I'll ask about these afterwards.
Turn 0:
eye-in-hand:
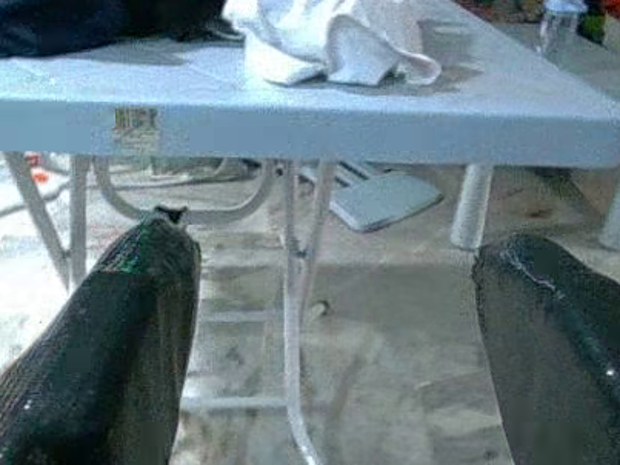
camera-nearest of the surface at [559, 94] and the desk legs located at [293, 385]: The surface at [559, 94]
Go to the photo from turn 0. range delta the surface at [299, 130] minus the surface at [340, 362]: -31 inches
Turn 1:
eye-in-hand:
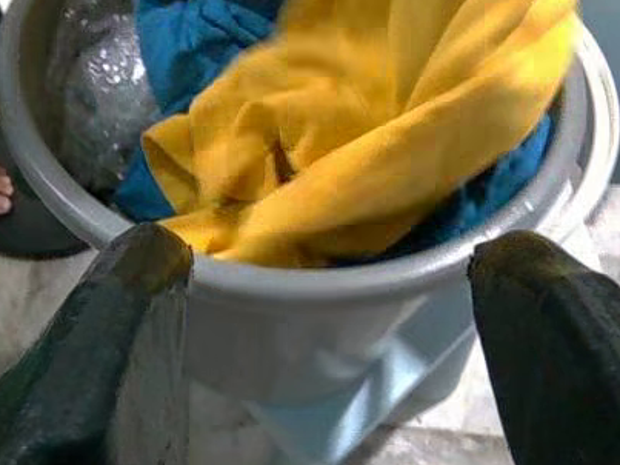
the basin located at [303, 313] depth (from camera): 10 inches
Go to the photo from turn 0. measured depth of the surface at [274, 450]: 42 inches
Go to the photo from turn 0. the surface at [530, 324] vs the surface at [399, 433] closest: The surface at [530, 324]
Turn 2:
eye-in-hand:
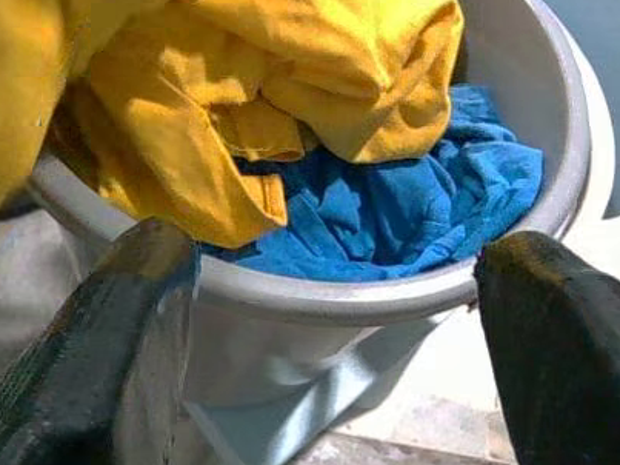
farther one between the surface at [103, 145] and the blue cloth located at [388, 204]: The blue cloth located at [388, 204]
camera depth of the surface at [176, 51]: 11 inches
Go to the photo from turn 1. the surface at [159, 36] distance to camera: 14 inches
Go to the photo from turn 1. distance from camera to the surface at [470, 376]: 35 inches
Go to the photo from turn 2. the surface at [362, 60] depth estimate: 11 inches
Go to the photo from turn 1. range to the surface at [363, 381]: 23 inches
